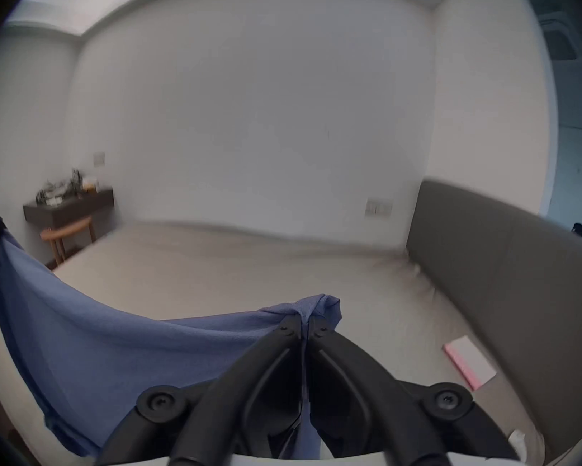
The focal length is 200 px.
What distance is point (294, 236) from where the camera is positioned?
1310 millimetres

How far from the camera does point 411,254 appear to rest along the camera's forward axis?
1.140 meters

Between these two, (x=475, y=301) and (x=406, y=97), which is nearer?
(x=475, y=301)

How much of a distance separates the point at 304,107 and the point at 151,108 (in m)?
1.054

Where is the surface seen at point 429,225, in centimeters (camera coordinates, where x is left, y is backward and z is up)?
(-78.4, -98.0, 4.3)

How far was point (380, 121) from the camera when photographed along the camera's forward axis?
1033 mm

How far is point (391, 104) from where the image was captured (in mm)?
987

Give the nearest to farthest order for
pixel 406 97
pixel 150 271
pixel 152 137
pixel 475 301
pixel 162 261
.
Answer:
pixel 475 301 → pixel 150 271 → pixel 162 261 → pixel 406 97 → pixel 152 137

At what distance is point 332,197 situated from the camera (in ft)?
3.978

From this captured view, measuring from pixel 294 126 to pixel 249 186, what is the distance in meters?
0.447

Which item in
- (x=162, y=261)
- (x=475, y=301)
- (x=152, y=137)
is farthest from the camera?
(x=152, y=137)

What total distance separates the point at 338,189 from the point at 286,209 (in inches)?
13.46

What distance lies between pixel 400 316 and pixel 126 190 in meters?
1.910

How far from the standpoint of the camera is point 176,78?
95.0 centimetres

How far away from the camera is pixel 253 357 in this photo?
72 mm

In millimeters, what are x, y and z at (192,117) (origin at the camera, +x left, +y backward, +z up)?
(622, -1054, 716)

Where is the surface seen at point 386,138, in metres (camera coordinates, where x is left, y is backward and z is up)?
(-0.575, -1.069, 0.578)

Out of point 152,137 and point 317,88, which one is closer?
point 317,88

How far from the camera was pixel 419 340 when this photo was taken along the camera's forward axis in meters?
0.562

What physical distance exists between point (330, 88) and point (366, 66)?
294 mm

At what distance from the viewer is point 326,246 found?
1257 millimetres

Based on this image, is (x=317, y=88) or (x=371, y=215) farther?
(x=371, y=215)

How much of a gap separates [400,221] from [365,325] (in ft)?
2.851
